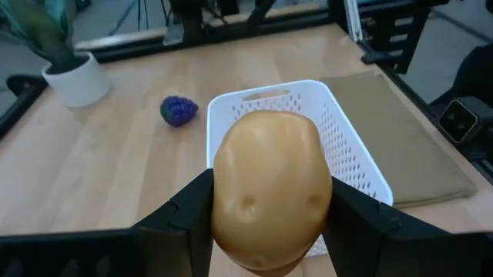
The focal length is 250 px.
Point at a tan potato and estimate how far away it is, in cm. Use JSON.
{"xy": [273, 181], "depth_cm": 7.5}
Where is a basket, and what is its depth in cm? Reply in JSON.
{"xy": [303, 97], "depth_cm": 32.8}
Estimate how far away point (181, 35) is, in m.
0.645
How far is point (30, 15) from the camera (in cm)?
39.0
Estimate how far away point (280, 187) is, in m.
0.075
